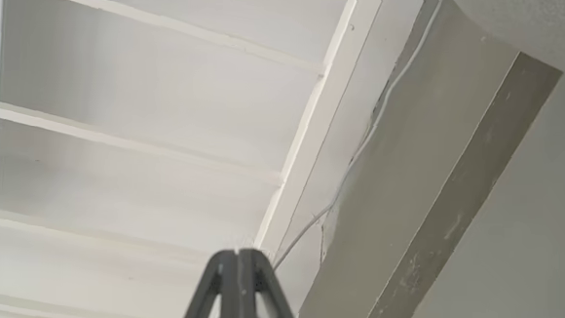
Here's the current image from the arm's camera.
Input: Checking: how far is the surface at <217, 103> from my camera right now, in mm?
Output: 1029
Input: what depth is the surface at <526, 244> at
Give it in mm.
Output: 646
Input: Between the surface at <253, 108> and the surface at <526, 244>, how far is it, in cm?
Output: 59.1
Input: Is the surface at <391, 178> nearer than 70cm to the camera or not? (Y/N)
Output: N.
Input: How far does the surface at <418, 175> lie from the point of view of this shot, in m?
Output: 0.791
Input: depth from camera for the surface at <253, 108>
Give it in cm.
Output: 104.5
